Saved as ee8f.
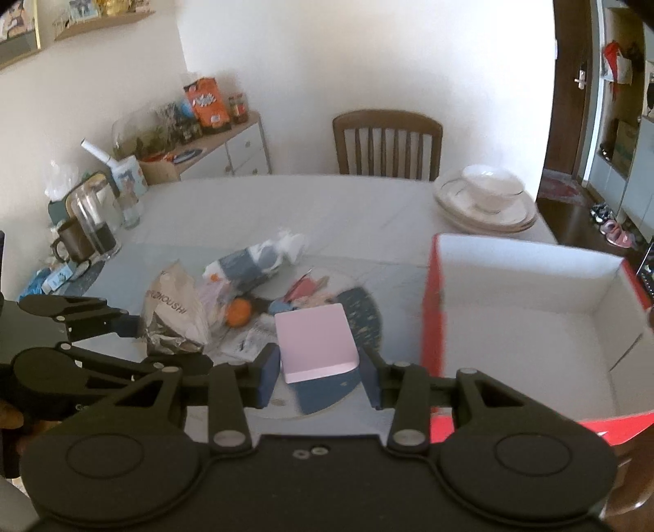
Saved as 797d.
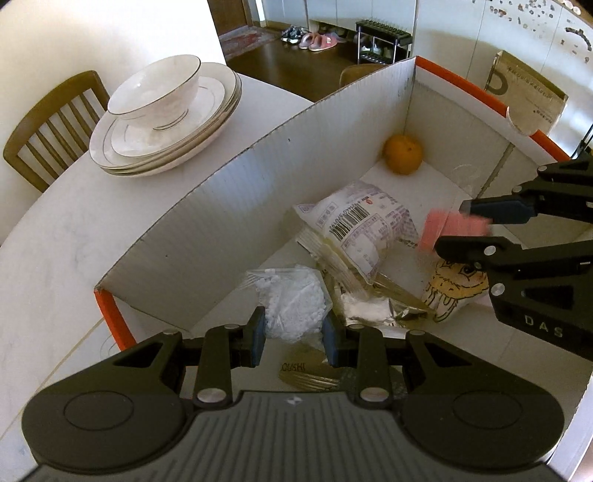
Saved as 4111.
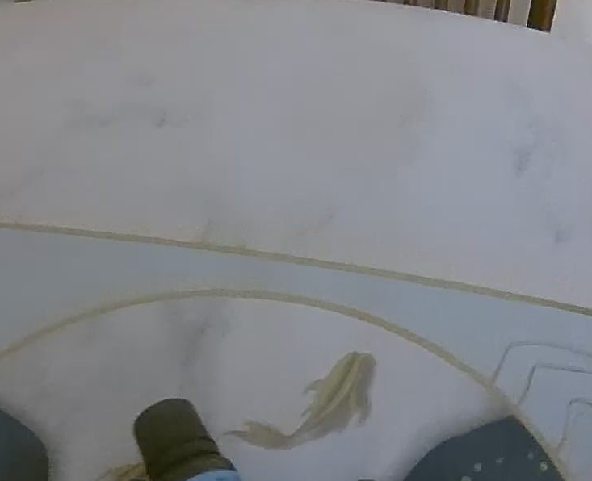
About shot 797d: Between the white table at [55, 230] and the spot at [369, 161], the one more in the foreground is the spot at [369, 161].
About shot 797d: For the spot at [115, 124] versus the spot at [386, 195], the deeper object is the spot at [115, 124].
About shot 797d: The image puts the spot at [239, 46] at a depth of 1.946 meters.
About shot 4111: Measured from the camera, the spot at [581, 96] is 0.351 meters away.
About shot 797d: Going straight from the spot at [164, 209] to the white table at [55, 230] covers 0.196 meters.
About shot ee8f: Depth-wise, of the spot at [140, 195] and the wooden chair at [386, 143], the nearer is the spot at [140, 195].
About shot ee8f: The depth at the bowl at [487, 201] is 0.446 meters.
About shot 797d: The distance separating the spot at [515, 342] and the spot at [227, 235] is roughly 0.242 meters.
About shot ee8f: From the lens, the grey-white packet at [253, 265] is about 0.409 meters away.
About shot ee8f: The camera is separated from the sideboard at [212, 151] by 0.990 meters.
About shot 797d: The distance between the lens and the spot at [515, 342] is 0.168 meters.
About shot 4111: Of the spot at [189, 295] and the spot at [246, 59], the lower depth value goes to the spot at [189, 295].
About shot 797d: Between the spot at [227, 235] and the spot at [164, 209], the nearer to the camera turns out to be the spot at [227, 235].
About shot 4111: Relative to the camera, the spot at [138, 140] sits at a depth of 0.308 meters.
